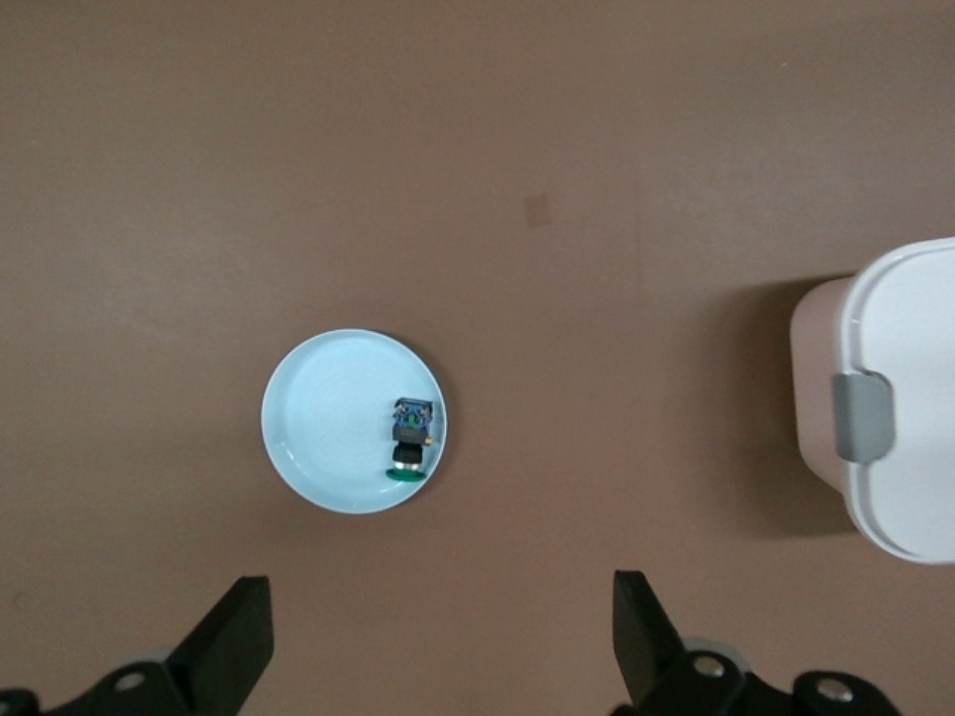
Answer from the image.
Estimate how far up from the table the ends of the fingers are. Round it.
The fingertips are 42 cm off the table.

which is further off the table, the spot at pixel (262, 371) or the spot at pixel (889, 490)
The one that's higher is the spot at pixel (889, 490).

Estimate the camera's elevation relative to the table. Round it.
The camera is 57 cm above the table.

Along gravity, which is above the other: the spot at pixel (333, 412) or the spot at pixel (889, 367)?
Of the spot at pixel (333, 412) and the spot at pixel (889, 367), the spot at pixel (889, 367) is higher.

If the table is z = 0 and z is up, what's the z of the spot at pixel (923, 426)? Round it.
The spot at pixel (923, 426) is 16 cm above the table.

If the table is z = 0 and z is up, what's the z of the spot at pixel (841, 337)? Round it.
Relative to the table, the height of the spot at pixel (841, 337) is 15 cm.

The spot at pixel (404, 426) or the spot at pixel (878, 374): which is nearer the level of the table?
Of the spot at pixel (404, 426) and the spot at pixel (878, 374), the spot at pixel (404, 426) is lower.

